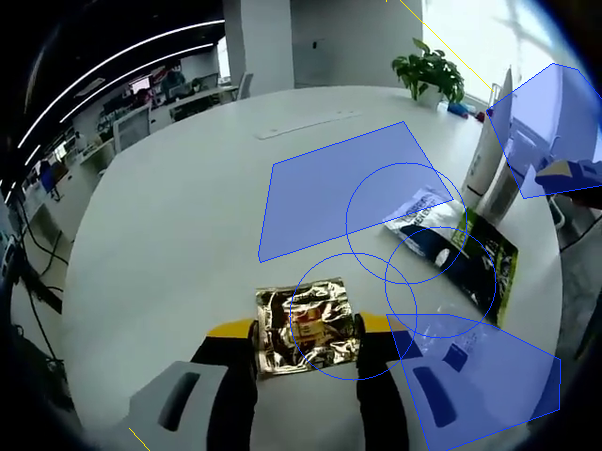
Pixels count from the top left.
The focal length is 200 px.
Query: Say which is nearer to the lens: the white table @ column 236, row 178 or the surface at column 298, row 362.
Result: the surface at column 298, row 362
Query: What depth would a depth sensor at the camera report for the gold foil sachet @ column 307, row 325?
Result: 11.8 centimeters
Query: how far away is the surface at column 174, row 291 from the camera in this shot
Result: 13.7 centimeters
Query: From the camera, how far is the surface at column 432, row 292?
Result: 12.8 centimeters
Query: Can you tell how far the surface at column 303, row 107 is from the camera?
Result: 51.8 centimeters
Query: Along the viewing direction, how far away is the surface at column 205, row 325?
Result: 11.9 centimeters
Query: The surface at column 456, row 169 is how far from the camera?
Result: 26.1 centimeters
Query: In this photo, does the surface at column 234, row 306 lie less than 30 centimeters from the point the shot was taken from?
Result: yes
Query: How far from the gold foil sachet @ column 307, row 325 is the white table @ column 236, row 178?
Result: 20.5 centimeters
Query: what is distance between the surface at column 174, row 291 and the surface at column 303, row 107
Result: 56.8 centimeters
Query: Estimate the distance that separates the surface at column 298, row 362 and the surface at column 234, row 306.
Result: 6.1 centimeters
